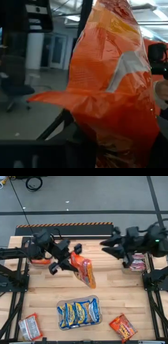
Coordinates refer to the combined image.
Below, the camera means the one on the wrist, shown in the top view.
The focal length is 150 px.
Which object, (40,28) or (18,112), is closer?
(40,28)

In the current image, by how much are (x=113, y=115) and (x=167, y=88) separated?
1.395 ft

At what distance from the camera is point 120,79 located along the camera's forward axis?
0.071 metres

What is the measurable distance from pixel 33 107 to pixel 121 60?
3614 mm

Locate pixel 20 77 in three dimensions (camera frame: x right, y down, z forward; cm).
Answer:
(-136.2, -13.6, 350.1)

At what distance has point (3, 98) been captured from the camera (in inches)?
132.51

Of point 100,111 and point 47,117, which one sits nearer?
point 100,111

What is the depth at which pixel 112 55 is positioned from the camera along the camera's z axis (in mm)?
77

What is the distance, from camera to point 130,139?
0.224ft

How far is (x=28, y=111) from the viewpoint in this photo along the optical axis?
3243 millimetres

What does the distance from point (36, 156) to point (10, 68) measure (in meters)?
3.681

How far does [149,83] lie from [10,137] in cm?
261.3

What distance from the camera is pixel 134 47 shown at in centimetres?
7.8

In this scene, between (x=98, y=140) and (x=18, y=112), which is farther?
(x=18, y=112)

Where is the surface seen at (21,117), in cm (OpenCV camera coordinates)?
(-113.4, 61.8, 294.6)

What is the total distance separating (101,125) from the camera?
6.6 centimetres

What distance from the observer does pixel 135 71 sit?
71mm
